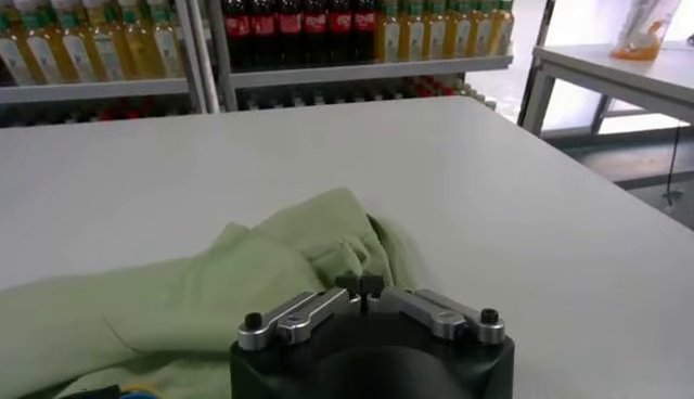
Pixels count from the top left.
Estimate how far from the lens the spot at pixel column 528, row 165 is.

15.8 inches

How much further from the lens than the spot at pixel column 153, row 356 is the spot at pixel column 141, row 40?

28.9 inches

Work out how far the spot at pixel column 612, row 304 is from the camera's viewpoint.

9.3 inches

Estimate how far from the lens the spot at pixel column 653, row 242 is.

11.4 inches

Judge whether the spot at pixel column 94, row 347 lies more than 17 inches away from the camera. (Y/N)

N

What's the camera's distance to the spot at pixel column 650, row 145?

89.4 inches

